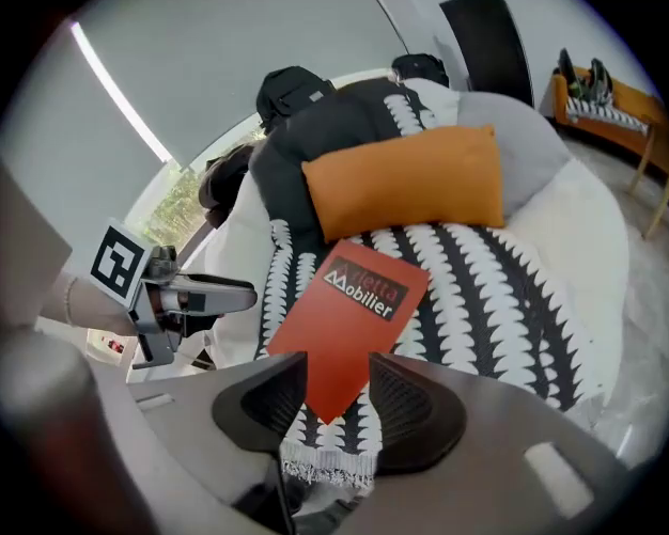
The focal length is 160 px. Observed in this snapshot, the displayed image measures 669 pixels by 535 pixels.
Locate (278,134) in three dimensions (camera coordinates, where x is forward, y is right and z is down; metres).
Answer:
(0.376, -0.160, -0.381)

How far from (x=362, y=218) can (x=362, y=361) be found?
24.1 cm

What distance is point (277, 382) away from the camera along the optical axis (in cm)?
6.8

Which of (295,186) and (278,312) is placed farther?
(295,186)

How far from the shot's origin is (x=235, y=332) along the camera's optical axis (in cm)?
29.6

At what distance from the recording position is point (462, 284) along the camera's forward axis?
18.0cm

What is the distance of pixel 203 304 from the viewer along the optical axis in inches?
5.65

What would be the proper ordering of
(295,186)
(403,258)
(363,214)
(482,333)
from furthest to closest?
1. (295,186)
2. (363,214)
3. (403,258)
4. (482,333)

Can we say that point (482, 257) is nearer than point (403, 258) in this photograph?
Yes

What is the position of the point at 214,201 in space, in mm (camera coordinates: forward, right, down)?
(463, -410, -229)

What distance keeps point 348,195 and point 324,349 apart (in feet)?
0.855

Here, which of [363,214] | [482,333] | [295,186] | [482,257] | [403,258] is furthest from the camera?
[295,186]

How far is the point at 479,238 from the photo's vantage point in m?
0.196

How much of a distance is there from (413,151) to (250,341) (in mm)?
452

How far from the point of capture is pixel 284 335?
258mm

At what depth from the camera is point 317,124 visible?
32.8 cm

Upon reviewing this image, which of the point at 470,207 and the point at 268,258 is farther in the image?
the point at 268,258

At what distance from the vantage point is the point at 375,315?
8.19 inches

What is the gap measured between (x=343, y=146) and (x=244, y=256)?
33.7 cm

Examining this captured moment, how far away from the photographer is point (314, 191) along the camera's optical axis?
31.9 centimetres

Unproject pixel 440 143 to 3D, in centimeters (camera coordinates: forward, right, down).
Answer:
(18.4, 15.9, -18.9)

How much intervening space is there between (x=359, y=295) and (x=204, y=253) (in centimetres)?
44.9

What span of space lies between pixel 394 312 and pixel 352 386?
11.1 centimetres
